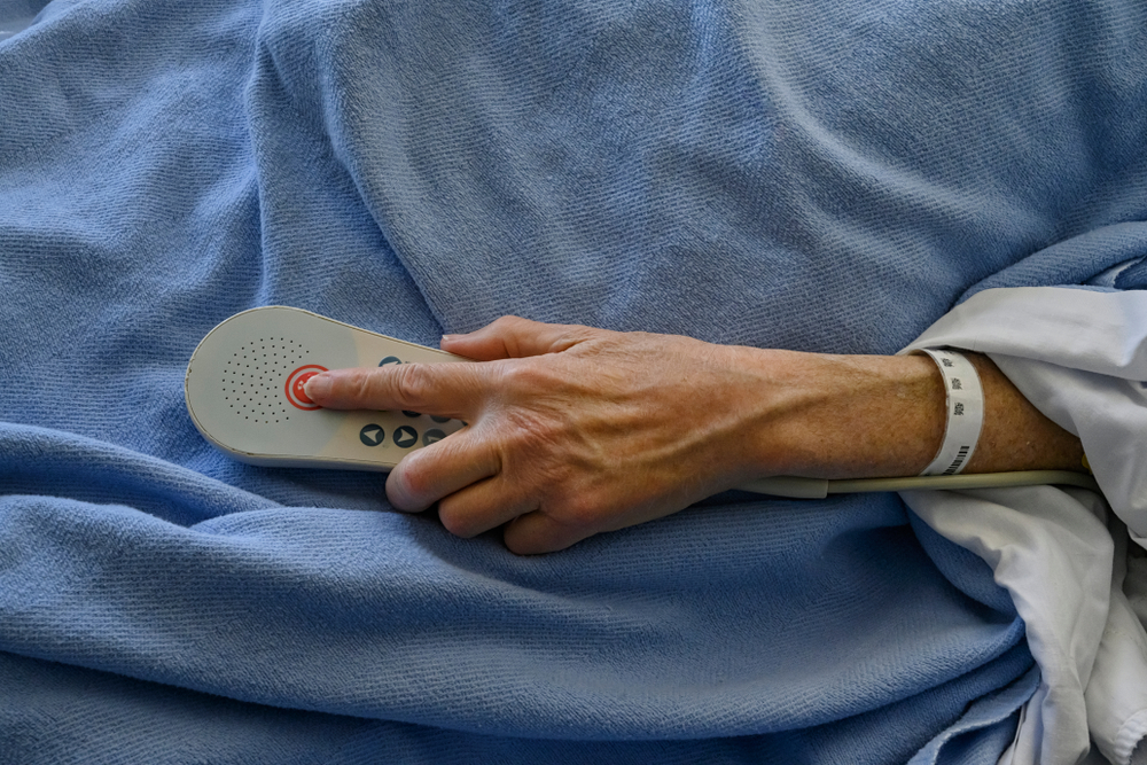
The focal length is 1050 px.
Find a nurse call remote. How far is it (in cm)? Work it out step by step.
Pixel: (280, 405)
Endpoints: (188, 371), (461, 423)
Apparent size = √((461 - 188)² + (423 - 371)²) = 278 px
Physical size ≈ 12.6 cm
Distance from the camera = focal length × physical size / apparent size = 1050 × 12.6 / 278 = 47.6 cm
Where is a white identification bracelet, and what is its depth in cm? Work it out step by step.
Pixel: (958, 412)
Endpoints: (953, 475), (960, 353)
Apparent size = √((960 - 953)² + (475 - 353)²) = 122 px
Physical size ≈ 5.8 cm
Distance from the camera = focal length × physical size / apparent size = 1050 × 5.8 / 122 = 49.9 cm
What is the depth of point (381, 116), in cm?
49.6
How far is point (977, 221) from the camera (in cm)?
50.8
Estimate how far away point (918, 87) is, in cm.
50.0
